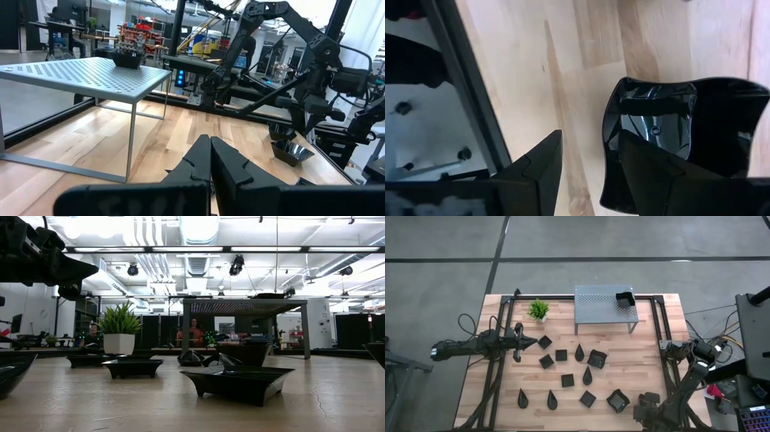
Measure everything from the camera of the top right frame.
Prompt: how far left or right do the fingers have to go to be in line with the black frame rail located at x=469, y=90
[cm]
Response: Left: 8.2 cm.

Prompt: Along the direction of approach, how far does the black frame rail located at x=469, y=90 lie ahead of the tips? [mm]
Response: 31 mm.

